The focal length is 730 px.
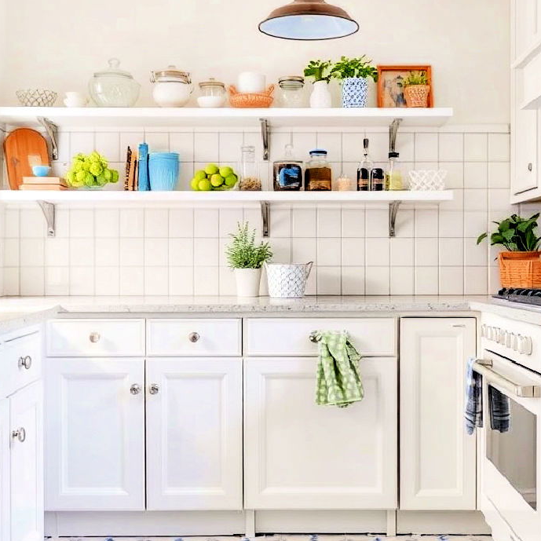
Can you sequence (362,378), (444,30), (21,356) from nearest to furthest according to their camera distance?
(21,356) < (362,378) < (444,30)

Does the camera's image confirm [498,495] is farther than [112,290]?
No

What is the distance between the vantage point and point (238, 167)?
3380 millimetres

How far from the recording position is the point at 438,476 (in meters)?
2.74

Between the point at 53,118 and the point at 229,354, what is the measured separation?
1321 mm

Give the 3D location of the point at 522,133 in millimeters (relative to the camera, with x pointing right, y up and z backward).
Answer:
(1067, 578, -3079)

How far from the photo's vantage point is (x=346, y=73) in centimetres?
315

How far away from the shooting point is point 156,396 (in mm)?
2793

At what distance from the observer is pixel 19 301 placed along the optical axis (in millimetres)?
3018

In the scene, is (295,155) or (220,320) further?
(295,155)

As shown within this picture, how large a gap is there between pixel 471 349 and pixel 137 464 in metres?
1.35

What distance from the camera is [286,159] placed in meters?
3.32

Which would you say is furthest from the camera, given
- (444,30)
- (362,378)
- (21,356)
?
(444,30)

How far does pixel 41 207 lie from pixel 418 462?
6.49ft

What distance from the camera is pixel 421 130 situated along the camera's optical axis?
332cm

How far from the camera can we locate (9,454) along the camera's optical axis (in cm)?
206

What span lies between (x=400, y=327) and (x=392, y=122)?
3.12ft

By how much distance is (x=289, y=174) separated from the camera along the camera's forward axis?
10.3 feet

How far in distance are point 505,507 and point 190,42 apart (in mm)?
2380

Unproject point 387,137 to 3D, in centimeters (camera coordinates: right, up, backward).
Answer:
(53, 61, -335)

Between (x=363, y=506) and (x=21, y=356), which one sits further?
(x=363, y=506)

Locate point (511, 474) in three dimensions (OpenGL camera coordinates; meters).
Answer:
(0.76, -0.65, -2.25)

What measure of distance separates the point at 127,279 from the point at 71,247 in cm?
29
